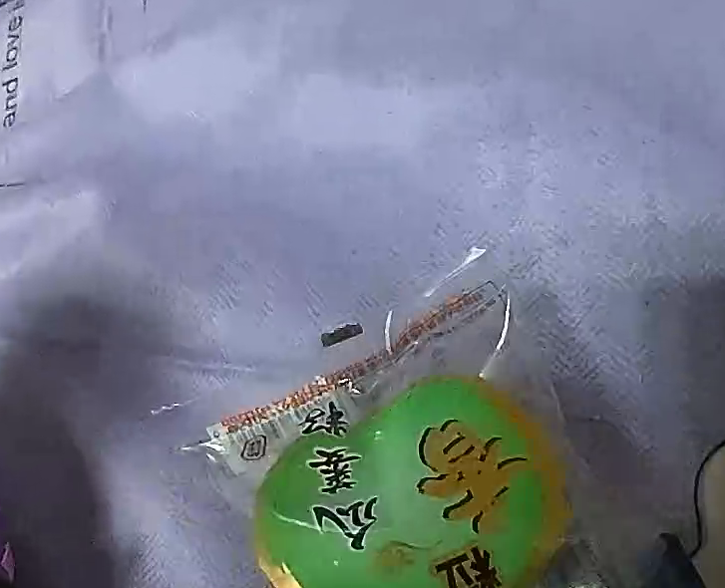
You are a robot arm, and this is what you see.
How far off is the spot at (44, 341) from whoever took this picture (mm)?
193 mm
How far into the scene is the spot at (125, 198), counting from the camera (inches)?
8 in
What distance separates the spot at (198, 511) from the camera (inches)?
6 in
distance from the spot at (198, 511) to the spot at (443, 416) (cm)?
7 cm
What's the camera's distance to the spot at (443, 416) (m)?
0.10 m
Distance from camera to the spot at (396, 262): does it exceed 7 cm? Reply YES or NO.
YES
